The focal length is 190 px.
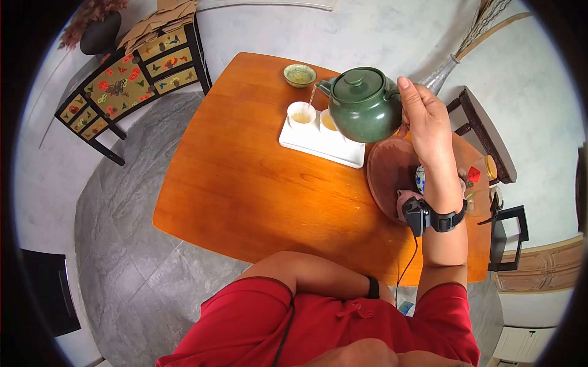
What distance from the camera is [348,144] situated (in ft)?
1.461

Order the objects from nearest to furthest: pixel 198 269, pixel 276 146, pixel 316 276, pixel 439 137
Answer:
pixel 439 137, pixel 316 276, pixel 276 146, pixel 198 269

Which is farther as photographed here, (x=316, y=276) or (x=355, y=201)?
(x=355, y=201)

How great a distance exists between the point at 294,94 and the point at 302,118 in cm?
13.8

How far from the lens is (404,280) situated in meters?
0.391

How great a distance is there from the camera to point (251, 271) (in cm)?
26.5

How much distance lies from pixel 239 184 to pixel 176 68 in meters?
0.762

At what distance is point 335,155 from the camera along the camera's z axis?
0.436 m

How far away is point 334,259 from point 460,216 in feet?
0.872

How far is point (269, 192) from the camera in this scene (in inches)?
15.43

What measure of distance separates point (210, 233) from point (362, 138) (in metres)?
0.328

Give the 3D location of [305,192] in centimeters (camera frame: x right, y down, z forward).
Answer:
(0.5, 0.7, 40.7)

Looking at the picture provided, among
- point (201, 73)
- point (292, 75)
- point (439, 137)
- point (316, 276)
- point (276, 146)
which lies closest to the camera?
point (439, 137)

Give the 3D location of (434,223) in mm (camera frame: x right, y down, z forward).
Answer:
(203, 53, 237)

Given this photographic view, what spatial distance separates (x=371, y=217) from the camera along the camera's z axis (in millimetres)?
424

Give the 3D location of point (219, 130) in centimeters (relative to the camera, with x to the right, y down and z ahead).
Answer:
(-19.5, -13.8, 39.7)

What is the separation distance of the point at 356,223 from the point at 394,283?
0.645ft

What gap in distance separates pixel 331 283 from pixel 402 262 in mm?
237

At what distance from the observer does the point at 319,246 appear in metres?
0.384

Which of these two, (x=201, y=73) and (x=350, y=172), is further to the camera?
(x=201, y=73)

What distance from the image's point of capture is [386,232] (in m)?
0.423

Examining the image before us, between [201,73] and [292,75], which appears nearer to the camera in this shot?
[292,75]

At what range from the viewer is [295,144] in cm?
42.1
